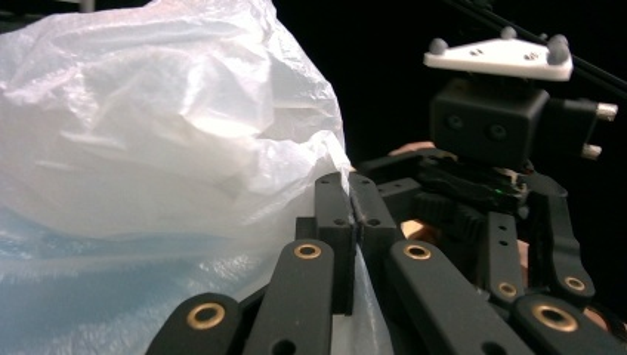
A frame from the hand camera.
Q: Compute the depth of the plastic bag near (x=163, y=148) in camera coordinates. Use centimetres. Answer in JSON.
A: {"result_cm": 11.2}
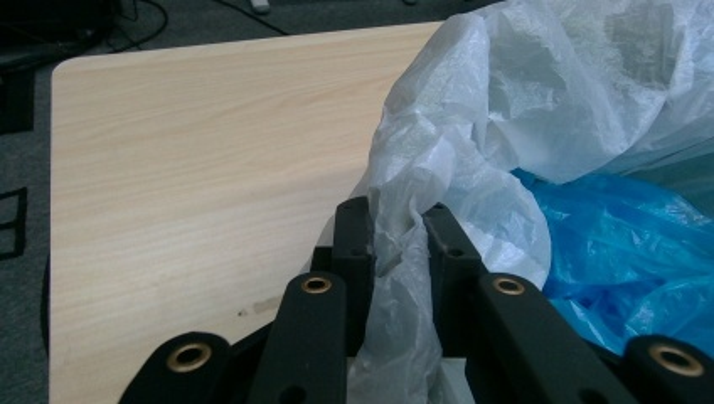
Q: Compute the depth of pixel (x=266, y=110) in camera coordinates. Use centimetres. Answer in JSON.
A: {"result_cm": 38.5}
